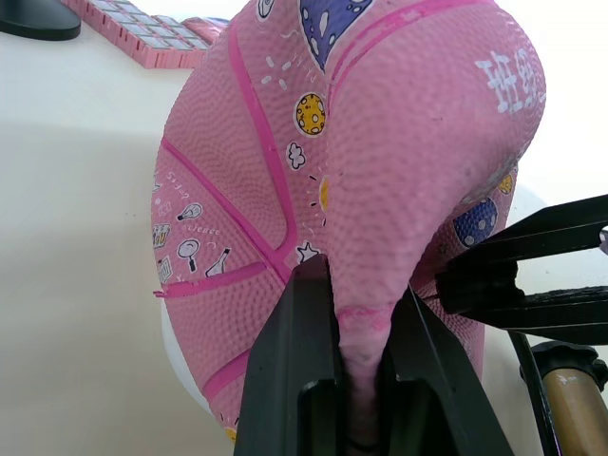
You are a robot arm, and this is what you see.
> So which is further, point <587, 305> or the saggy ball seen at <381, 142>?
point <587, 305>
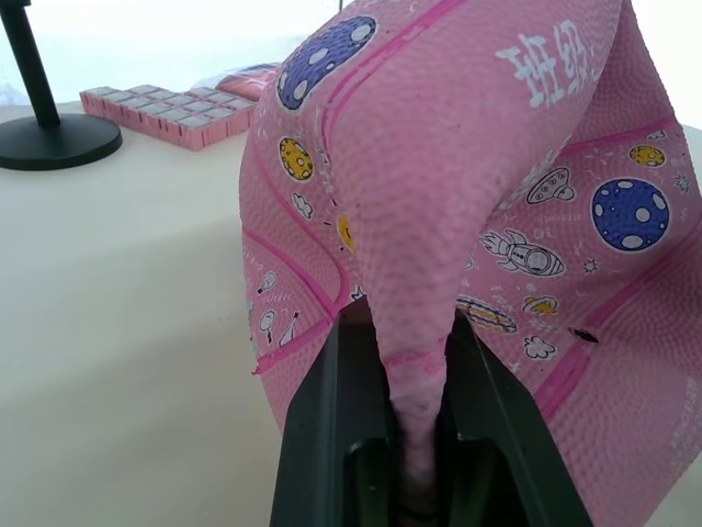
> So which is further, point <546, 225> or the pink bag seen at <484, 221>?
point <546, 225>
